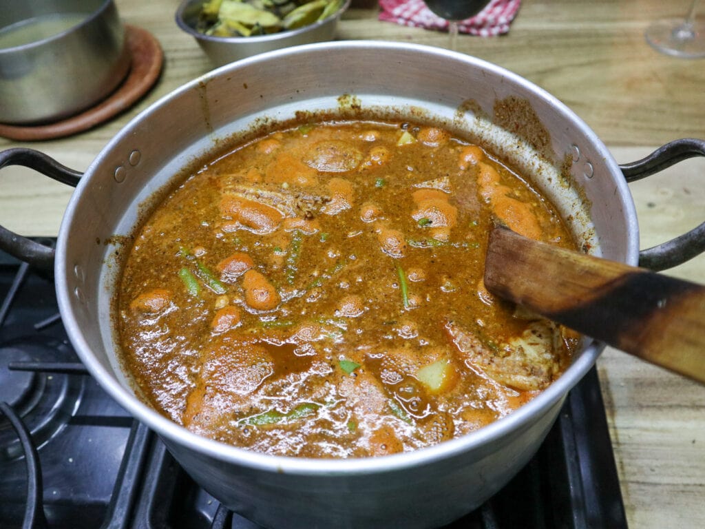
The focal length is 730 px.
> Let's figure out how wide the pot rim is. (in centimetres) Leave out the unit.
33.0
> Estimate depth: the pot rim. (in centimetres) Leave out the unit.
40.9
